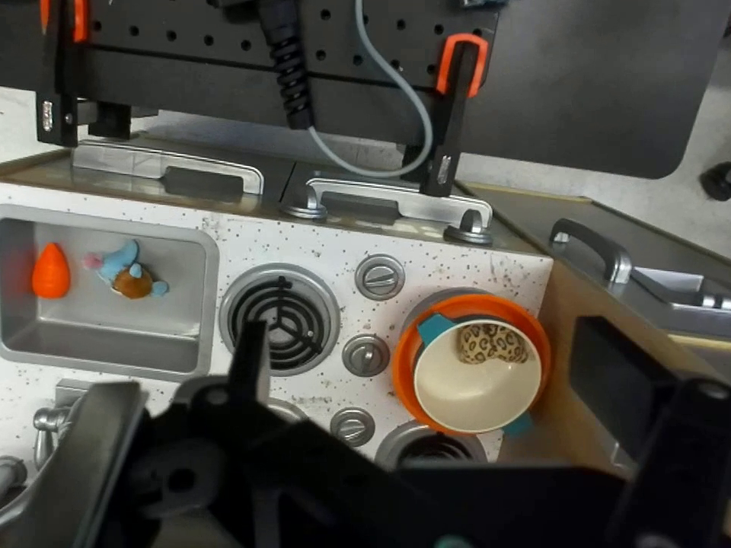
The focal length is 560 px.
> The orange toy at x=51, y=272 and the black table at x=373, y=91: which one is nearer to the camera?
black table
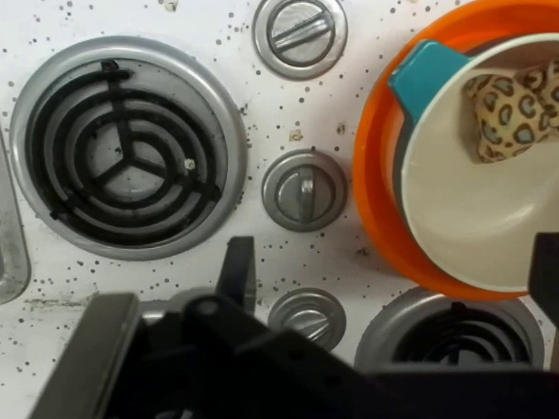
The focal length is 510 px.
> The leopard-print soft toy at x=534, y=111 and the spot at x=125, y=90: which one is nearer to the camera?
leopard-print soft toy at x=534, y=111
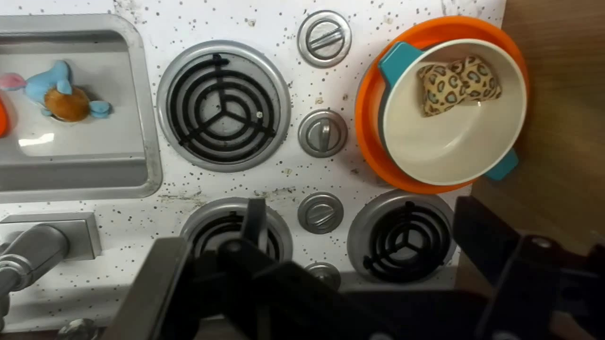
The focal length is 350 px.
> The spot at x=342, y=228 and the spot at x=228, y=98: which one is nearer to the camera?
spot at x=228, y=98
